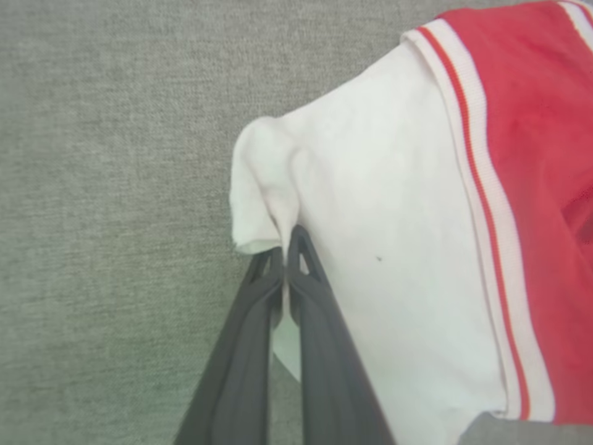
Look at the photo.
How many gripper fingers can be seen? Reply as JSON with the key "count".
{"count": 2}

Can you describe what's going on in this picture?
A dark two-fingered gripper is holding a bunched-up bit of white cloth. The cloth is joined to a red section by a white band with a red stripe, and it lies on a plain grey, woven-looking surface.

please estimate depth for the spot at (x=351, y=204)
[centimeters] Tell me briefly.
Its depth is about 11.5 cm.

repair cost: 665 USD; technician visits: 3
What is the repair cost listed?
665 USD

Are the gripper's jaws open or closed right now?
Closed, pinching white fabric

